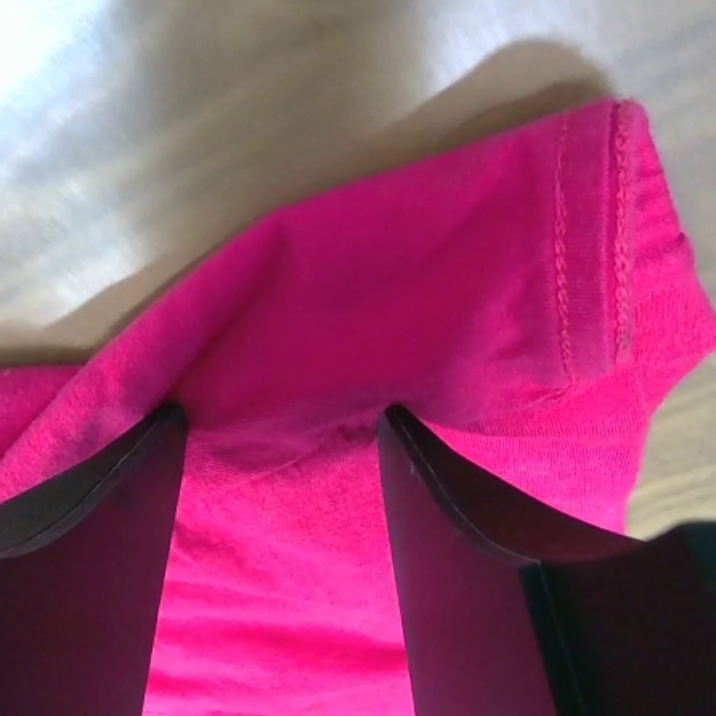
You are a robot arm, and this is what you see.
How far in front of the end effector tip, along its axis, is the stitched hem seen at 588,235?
Something like 1.1 centimeters.
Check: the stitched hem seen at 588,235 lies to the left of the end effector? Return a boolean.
false
